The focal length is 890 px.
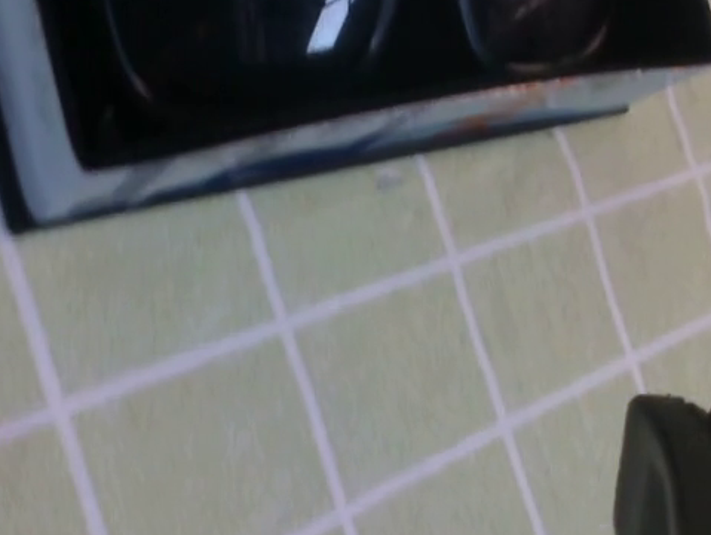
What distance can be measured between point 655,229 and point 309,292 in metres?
0.113

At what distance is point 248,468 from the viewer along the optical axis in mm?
173

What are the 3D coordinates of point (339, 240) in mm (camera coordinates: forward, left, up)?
(193, 4, 6)

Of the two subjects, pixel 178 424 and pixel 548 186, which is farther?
pixel 548 186

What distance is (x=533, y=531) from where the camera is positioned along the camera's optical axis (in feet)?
0.676

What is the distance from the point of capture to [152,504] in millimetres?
163

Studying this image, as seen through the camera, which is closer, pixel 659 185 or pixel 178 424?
pixel 178 424

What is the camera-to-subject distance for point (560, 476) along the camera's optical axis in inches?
8.52

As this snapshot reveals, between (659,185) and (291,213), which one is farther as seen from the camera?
(659,185)

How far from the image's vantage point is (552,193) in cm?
23.2

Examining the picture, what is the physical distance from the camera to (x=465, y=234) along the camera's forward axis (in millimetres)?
215

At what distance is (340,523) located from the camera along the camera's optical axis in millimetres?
181

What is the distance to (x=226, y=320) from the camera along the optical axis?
17.7 cm

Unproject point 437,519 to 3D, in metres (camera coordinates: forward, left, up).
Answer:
(0.193, -0.018, -0.054)

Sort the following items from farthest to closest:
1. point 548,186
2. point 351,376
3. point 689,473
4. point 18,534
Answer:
point 548,186 → point 351,376 → point 18,534 → point 689,473

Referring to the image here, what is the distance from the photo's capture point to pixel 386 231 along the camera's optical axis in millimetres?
201

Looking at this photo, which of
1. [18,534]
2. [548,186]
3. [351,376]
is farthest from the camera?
[548,186]

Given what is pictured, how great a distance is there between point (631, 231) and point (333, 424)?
108 millimetres

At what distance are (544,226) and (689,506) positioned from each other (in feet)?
0.490

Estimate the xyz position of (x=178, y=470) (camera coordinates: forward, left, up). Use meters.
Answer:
(0.166, 0.033, -0.038)

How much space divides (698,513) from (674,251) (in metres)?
0.181

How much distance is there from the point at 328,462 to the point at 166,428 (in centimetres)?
3.5

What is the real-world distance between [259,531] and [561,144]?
0.420ft
